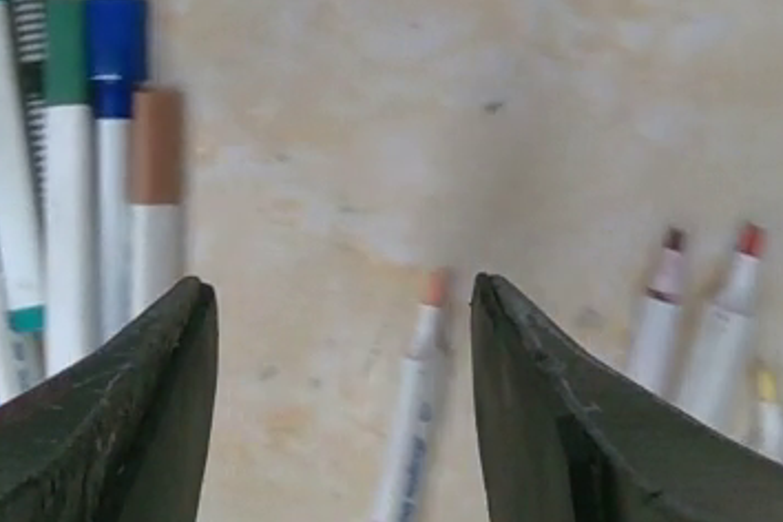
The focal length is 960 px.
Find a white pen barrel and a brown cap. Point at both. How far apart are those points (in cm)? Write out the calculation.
White pen barrel: at (78, 213), depth ≈ 25.5 cm
Brown cap: at (158, 175), depth ≈ 25.8 cm
Offset in the image plane ≈ 2.3 cm
Depth offset = 25.8 - 25.5 = 0.3 cm
Distance = √(offset in the image plane² + depth offset²) = √(2.3² + 0.3²) = 2.3 cm
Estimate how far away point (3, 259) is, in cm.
26.5
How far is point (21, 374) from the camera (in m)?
0.27
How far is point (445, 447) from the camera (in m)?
0.25
